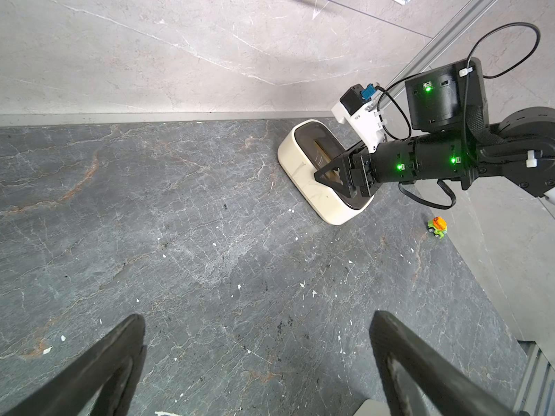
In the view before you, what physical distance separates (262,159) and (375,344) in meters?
0.401

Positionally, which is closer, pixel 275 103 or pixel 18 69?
pixel 18 69

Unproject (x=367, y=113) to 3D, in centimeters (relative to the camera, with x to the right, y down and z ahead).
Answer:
(12.7, -12.7, 34.1)

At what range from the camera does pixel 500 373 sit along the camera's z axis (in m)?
0.546

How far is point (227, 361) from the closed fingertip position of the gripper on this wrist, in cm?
24.9

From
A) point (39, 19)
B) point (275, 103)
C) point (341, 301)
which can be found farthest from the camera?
point (275, 103)

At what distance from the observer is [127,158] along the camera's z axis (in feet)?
1.105

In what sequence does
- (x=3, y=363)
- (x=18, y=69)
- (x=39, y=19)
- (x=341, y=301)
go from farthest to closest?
1. (x=341, y=301)
2. (x=18, y=69)
3. (x=39, y=19)
4. (x=3, y=363)

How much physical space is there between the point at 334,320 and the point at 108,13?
0.512 meters

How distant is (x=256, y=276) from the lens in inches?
14.30

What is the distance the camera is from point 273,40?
0.405 meters

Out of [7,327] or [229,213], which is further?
[229,213]

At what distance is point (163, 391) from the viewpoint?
0.839 feet

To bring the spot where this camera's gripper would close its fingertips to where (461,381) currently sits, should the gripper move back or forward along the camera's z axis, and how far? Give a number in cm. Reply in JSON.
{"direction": "back", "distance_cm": 3.0}

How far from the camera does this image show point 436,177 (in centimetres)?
31.3

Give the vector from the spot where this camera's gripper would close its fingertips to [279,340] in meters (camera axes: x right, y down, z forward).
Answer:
(0.008, 0.130, 0.244)

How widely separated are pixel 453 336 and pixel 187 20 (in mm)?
728

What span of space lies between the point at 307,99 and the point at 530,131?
1.455 ft

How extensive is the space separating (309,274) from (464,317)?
416mm

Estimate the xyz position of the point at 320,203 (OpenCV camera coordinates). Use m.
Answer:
(0.080, -0.009, 0.452)

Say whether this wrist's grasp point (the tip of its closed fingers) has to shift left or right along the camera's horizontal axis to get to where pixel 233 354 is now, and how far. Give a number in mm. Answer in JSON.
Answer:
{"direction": "left", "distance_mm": 50}

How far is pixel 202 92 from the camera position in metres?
0.422

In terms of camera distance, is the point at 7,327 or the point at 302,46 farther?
the point at 302,46

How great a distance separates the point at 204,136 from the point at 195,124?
2.9 centimetres

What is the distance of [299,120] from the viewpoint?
58.8cm

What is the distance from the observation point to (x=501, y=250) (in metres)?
0.669

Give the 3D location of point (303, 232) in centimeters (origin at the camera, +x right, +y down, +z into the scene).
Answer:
(4.7, 4.2, 44.5)
